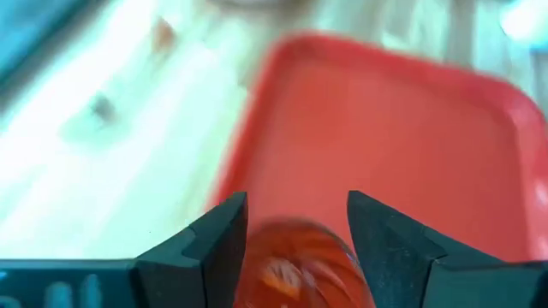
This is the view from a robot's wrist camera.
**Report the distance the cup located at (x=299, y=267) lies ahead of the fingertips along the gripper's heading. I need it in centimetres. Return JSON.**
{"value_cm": 11.8}

